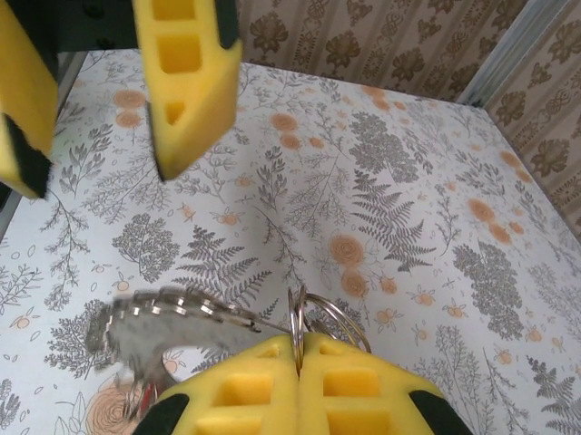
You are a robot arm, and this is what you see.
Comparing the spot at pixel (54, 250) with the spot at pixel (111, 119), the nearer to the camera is the spot at pixel (54, 250).
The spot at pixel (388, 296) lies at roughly 37 centimeters from the camera.
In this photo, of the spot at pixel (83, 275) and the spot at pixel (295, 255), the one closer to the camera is the spot at pixel (83, 275).
